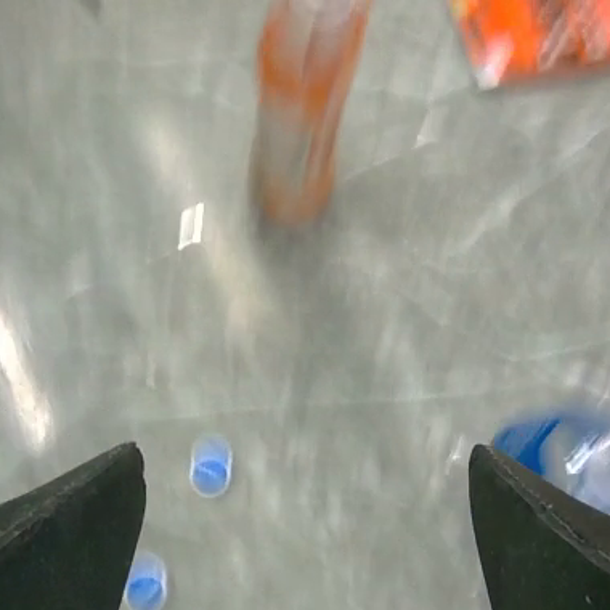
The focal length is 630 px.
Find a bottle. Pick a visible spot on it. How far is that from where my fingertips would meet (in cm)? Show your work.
Where the fingertips would meet: pixel (303, 460), depth ≈ 14.9 cm
Bottle: pixel (309, 48), depth ≈ 30.6 cm
Ahead = object depth - fingertip depth = 30.6 - 14.9 = 15.7 cm
Right of the fingertips ≈ -0.3 cm
Down from the fingertips ≈ -18.0 cm
Distance = √(ahead² + right² + down²) = √(15.7² + (-0.3)² + (-18.0)²) = 23.9 cm
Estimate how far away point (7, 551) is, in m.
0.086
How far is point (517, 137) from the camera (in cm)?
53.0
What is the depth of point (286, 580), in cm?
46.0
